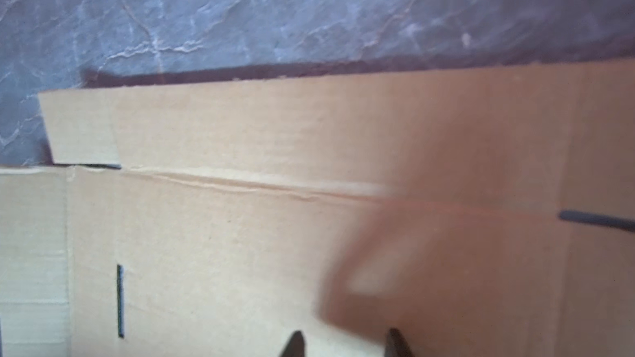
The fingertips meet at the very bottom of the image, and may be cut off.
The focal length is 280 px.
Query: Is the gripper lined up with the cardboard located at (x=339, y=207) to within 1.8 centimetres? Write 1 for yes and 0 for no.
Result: 0
